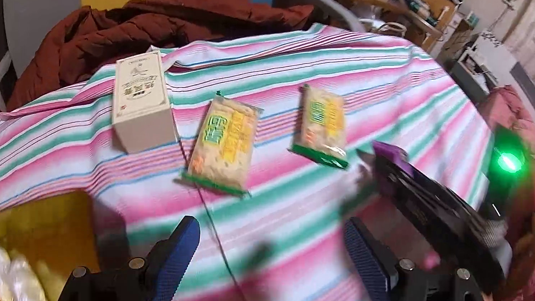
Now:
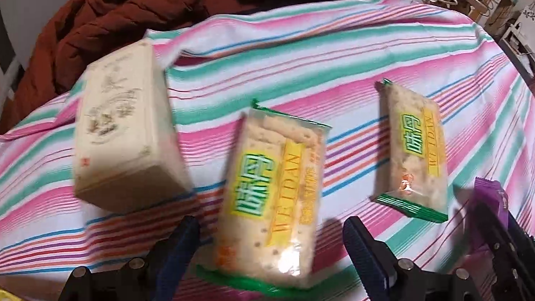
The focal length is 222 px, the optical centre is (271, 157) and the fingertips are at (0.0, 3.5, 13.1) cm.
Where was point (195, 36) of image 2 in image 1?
[182, 53]
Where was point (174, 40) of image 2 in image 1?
[169, 55]
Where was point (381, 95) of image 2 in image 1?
[302, 94]
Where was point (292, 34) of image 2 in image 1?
[245, 56]
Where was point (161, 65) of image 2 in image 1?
[162, 69]
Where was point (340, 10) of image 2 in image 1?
[283, 40]
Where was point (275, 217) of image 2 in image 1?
[226, 145]
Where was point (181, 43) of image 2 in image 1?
[174, 57]
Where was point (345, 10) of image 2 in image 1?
[286, 40]
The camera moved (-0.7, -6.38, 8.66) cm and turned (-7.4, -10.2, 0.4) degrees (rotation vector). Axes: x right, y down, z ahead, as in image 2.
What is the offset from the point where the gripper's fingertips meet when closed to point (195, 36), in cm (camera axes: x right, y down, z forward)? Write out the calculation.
Same point in image 1: (182, 53)
Lens distortion: too large to triangulate
Estimated depth ≈ 15.3 cm
Right of the camera ≈ -6.2 cm
Down from the camera ≈ -9.9 cm
From the fingertips = (right, down, depth) − fingertips = (-6.2, -9.9, 15.3) − (0.0, 3.5, 13.1) = (-6.2, -13.4, 2.2) cm
Is that point where the fingertips would close? no
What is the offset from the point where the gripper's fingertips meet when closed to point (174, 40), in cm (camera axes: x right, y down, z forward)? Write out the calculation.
Same point in image 1: (169, 55)
Lens distortion: too large to triangulate
Estimated depth ≈ 15.0 cm
Right of the camera ≈ -7.9 cm
Down from the camera ≈ -9.5 cm
From the fingertips = (right, down, depth) − fingertips = (-7.9, -9.5, 15.0) − (0.0, 3.5, 13.1) = (-7.9, -13.0, 1.9) cm
Is that point where the fingertips would close? no
